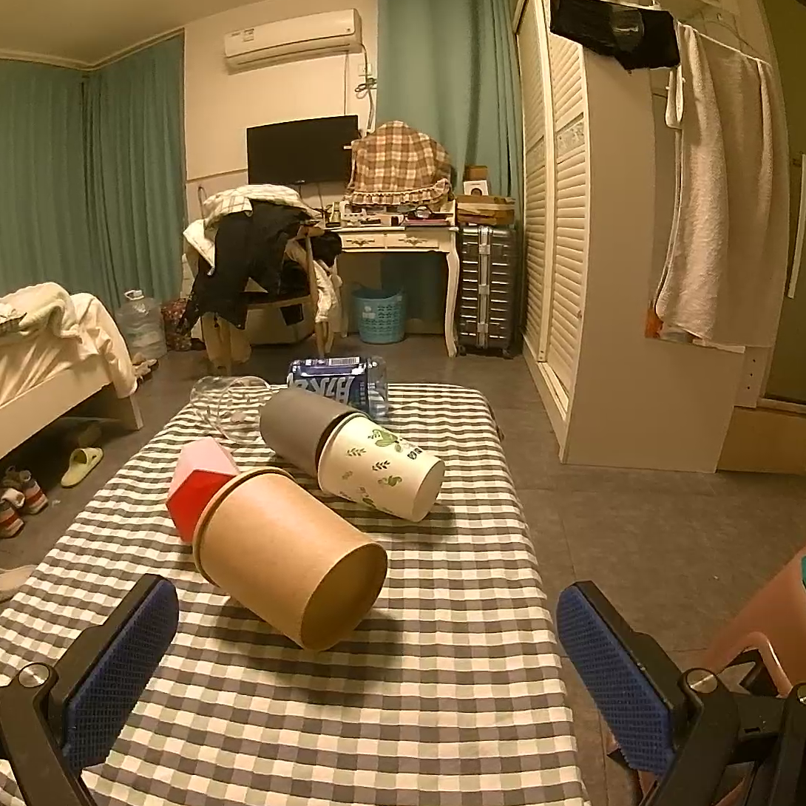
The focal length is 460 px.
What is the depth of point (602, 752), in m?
0.548
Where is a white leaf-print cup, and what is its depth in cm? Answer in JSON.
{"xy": [381, 474], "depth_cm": 33.1}
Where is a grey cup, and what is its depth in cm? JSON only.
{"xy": [295, 422], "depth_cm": 39.2}
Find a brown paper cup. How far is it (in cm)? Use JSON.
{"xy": [288, 555], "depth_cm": 22.4}
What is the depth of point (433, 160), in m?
2.205
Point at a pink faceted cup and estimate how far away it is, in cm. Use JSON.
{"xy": [195, 485], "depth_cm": 30.6}
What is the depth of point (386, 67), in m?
2.047
